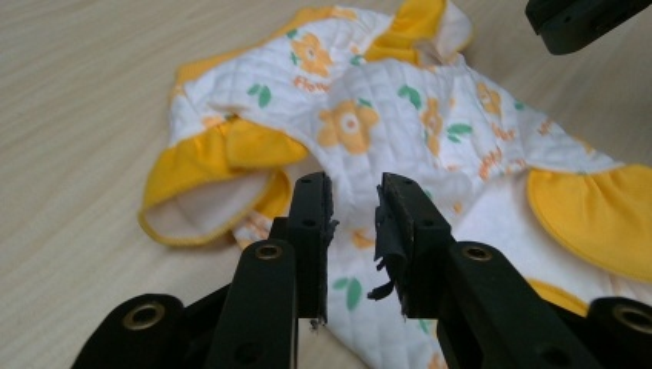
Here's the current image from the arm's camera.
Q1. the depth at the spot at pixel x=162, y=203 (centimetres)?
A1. 16.3 cm

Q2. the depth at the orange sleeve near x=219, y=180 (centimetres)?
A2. 15.7 cm

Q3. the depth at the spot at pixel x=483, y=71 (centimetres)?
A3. 24.5 cm

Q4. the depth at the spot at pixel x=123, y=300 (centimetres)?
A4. 14.8 cm

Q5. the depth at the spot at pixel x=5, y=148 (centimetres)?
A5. 17.5 cm

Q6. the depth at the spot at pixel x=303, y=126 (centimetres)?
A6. 16.2 cm

